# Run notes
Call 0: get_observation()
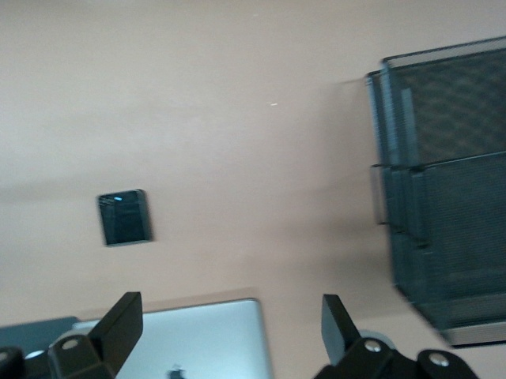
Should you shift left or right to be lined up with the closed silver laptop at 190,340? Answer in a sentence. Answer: With the gripper as reference, the closed silver laptop at 190,340 sits to the left.
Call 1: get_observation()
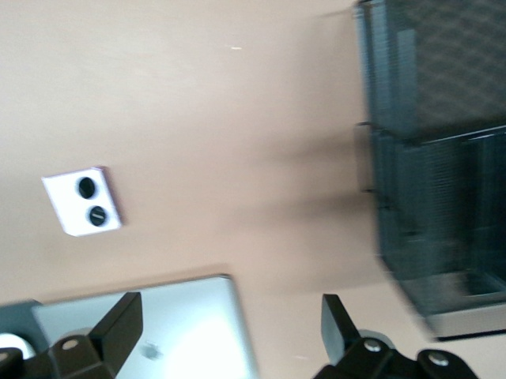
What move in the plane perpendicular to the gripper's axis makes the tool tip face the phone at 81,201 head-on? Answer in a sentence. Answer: To center the phone at 81,201 on the tool axis, the gripper moves 8.8 in left and 0.6 in up.
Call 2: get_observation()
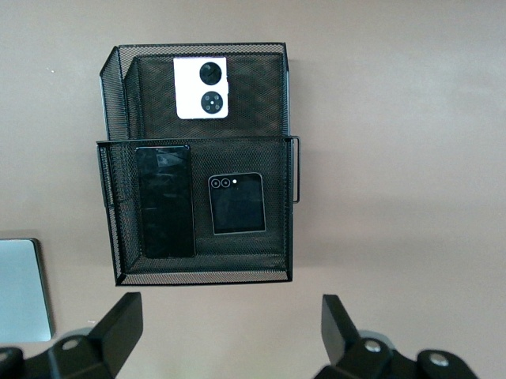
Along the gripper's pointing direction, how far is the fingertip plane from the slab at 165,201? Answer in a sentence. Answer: Along where the gripper points, the separation between its tips and the slab at 165,201 is 10.2 in.
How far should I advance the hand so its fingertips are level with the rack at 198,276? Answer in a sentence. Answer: The forward offset of the rack at 198,276 from the gripper's fingertips along the tool axis is 10.3 in.
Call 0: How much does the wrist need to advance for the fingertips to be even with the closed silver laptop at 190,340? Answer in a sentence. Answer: Only counting the approach direction, the closed silver laptop at 190,340 is forward of the fingertip plane by 12.0 in.
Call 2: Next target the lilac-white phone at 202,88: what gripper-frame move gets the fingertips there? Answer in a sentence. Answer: The fingertips will meet the lilac-white phone at 202,88 after a gripper-frame move of 2.4 in left, 6.8 in up and 11.5 in forward.
